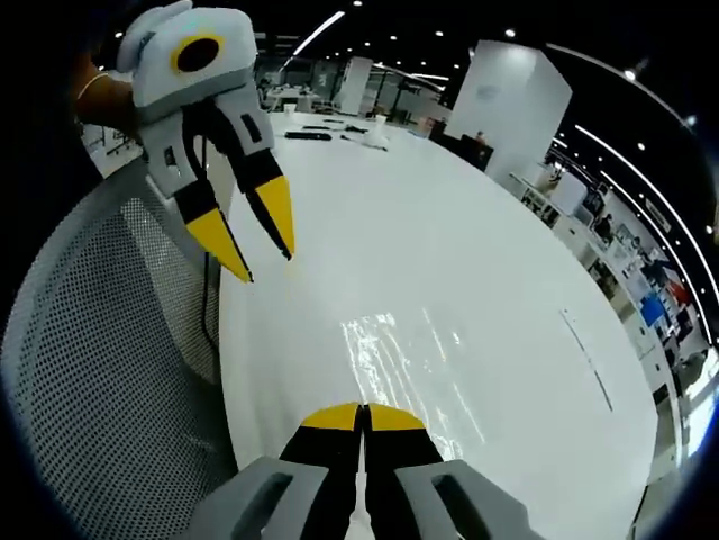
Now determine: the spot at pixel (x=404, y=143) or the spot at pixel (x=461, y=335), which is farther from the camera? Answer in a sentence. I think the spot at pixel (x=404, y=143).
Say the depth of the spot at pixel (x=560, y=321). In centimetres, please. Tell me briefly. Looks like 35.2 cm.
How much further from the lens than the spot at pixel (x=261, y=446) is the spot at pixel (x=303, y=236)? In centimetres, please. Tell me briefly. Roughly 17.5 cm.
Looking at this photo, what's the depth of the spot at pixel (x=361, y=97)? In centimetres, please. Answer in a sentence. It's roughly 431.7 cm from the lens.
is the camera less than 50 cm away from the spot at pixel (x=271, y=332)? Yes.
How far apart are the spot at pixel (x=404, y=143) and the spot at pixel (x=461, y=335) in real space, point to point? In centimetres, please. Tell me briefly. About 107.6 cm, straight-line.
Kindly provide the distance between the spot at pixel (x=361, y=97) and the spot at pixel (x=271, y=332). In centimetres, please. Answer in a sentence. The distance is about 611.6 cm.
